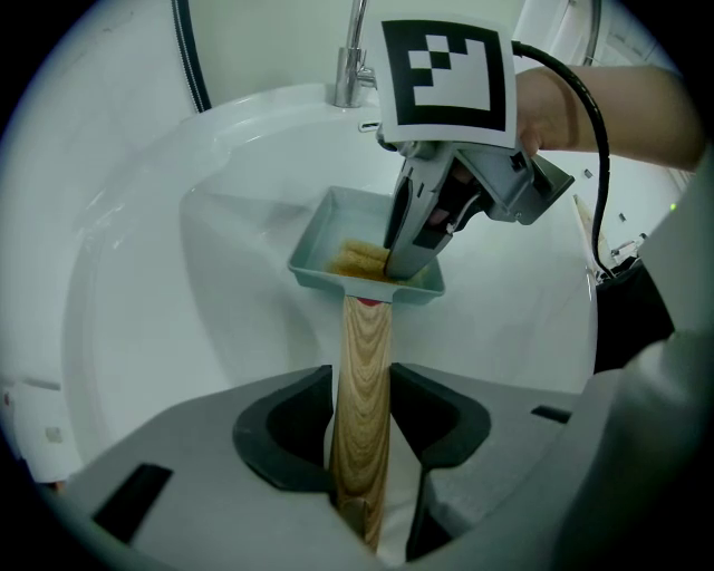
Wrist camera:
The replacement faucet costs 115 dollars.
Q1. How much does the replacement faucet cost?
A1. 115 dollars

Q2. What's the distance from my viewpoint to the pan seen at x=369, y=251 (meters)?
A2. 0.165

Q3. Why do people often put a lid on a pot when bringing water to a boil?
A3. A lid keeps heat and steam in, so the water boils sooner.

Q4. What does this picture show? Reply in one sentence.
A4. It shows two grippers working with a square pan over a white basin, one holding its handle and the other reaching inside it.

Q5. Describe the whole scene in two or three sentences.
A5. A gripper holds a square, pale blue-green pan by its wood-patterned handle over a white basin. A second hand-held gripper with a black and white square marker on it reaches into the pan, where there is something yellowish-brown. A metal faucet stands at the back of the basin, and a person's arm comes in from the right.

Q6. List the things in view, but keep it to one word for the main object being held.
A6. Pan

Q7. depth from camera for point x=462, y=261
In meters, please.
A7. 0.256

